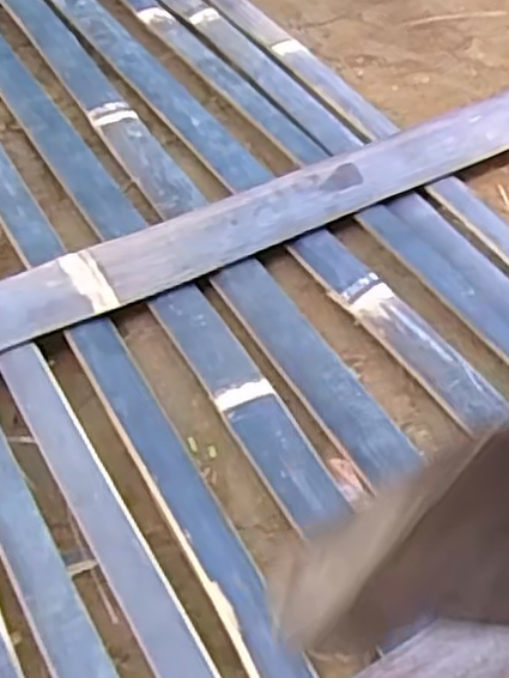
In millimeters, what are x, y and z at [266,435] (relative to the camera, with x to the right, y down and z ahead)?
(6, 50, 483)

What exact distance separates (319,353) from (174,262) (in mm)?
104

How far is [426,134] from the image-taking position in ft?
2.03

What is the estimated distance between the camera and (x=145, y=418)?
1.603 ft

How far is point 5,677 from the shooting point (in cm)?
40.1

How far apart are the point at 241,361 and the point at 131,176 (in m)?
0.18

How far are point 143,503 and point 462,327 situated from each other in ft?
0.71

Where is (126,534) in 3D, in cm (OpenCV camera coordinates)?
(-6.1, 9.2, 44.0)

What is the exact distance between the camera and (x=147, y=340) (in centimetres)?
53.4

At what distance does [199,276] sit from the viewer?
54.4cm

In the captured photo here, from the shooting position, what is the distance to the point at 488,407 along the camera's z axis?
49.7cm

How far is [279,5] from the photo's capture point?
78.0cm

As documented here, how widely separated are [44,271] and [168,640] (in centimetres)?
22.1

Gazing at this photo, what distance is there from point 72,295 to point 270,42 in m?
0.32

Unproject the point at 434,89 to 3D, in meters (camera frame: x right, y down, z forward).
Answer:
(0.147, -0.204, 0.708)

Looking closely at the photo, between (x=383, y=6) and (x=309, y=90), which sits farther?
(x=383, y=6)

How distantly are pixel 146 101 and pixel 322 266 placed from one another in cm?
21.1

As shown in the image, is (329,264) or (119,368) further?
(329,264)

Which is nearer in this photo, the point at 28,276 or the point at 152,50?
the point at 28,276

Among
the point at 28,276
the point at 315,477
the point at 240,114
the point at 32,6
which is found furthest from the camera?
the point at 32,6

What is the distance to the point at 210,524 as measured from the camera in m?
0.45

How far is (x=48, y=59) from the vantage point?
0.69 meters

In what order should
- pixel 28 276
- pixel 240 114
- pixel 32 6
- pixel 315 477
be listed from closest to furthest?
pixel 315 477, pixel 28 276, pixel 240 114, pixel 32 6
